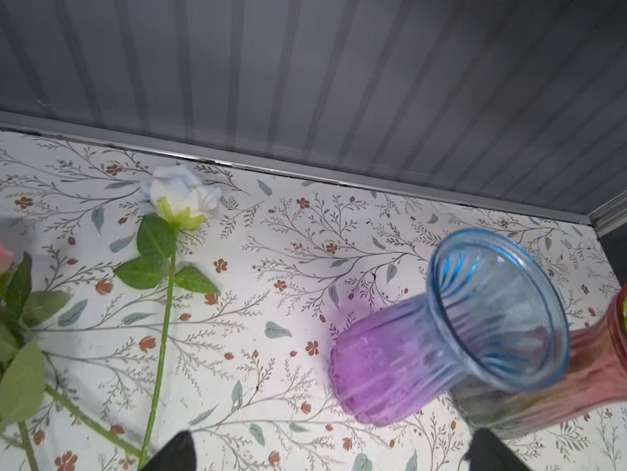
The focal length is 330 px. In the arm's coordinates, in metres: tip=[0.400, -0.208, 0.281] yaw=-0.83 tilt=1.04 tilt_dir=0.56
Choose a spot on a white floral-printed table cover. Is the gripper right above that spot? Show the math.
White floral-printed table cover: pixel (310, 254)
Going straight down, the gripper lands at: (246, 469)
Gap right in the image: about 0.056 m
Gap up in the image: about 0.230 m
Image right, in the arm's axes = (cos(yaw), sin(yaw)) = (cos(-0.83), sin(-0.83)) = (0.675, -0.738)
Image up, in the arm's axes = (-sin(yaw), cos(yaw)) = (0.738, 0.675)
Move = gap right * image right + gap up * image up = 0.056 * (0.675, -0.738) + 0.230 * (0.738, 0.675) = (0.208, 0.114) m
Target = tip + move = (0.400, -0.208) + (0.208, 0.114) = (0.608, -0.094) m
Distance to move = sqrt(0.208^2 + 0.114^2) = 0.237 m
Lined up (within 0.02 m)? 0.237 >= 0.02, so no
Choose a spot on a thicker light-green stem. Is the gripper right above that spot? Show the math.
Thicker light-green stem: pixel (164, 332)
Going straight down, the gripper lands at: (246, 469)
Gap right in the image: about -0.093 m
Gap up in the image: about 0.107 m
Image right, in the arm's axes = (cos(yaw), sin(yaw)) = (cos(-0.83), sin(-0.83)) = (0.675, -0.738)
Image up, in the arm's axes = (-sin(yaw), cos(yaw)) = (0.738, 0.675)
Move = gap right * image right + gap up * image up = -0.093 * (0.675, -0.738) + 0.107 * (0.738, 0.675) = (0.016, 0.141) m
Target = tip + move = (0.400, -0.208) + (0.016, 0.141) = (0.416, -0.067) m
Distance to move = sqrt(0.016^2 + 0.141^2) = 0.142 m
Lined up (within 0.02 m)? 0.142 >= 0.02, so no
